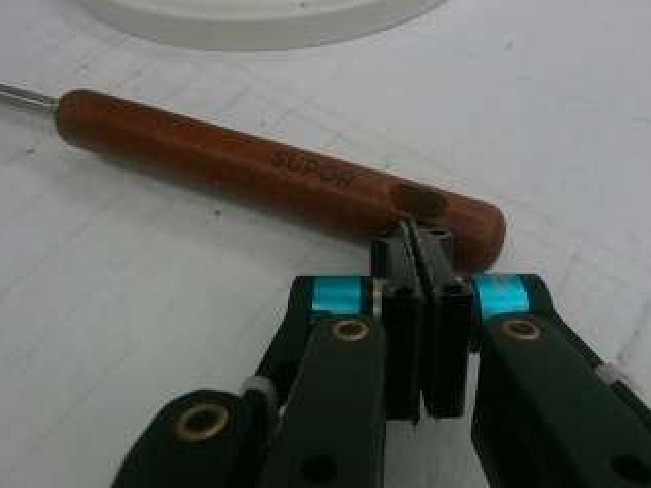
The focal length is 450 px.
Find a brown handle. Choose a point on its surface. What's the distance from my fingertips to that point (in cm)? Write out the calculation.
Where the fingertips would meet: pixel (396, 268), depth ≈ 11.2 cm
Brown handle: pixel (343, 197), depth ≈ 10.2 cm
Forward = object depth − fingertip depth = 10.2 − 11.2 = -1.0 cm
Right of the fingertips ≈ -1.3 cm
Down from the fingertips ≈ -1.7 cm
Distance = √(forward² + right² + down²) = √((-1.0)² + (-1.3)² + (-1.7)²) = 2.4 cm
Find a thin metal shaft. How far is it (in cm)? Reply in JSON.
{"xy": [23, 99], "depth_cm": 15.1}
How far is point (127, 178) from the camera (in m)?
0.132
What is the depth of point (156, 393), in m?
0.100
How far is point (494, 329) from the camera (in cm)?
6.4
